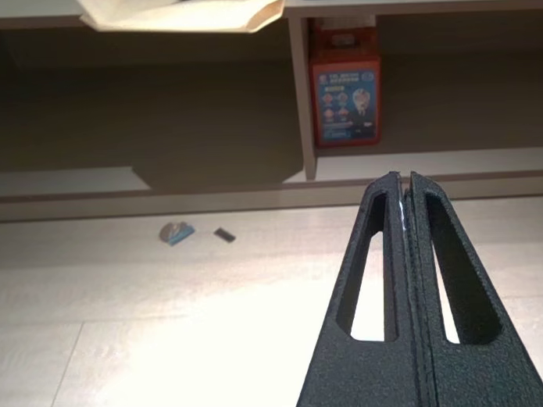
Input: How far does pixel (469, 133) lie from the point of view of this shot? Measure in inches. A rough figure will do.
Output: 41 in
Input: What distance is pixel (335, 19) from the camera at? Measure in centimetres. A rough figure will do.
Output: 102 cm
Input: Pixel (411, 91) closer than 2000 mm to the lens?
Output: yes
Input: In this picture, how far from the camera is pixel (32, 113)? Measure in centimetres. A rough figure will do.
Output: 128 cm
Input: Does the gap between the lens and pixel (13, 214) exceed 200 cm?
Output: no
